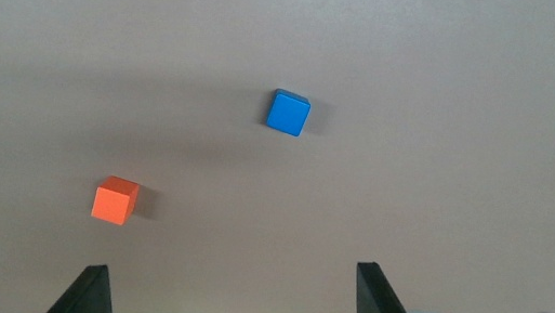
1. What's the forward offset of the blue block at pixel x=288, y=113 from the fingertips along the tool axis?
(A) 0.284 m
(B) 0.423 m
(B)
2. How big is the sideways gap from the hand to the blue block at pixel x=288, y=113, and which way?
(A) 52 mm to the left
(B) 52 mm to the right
(B)
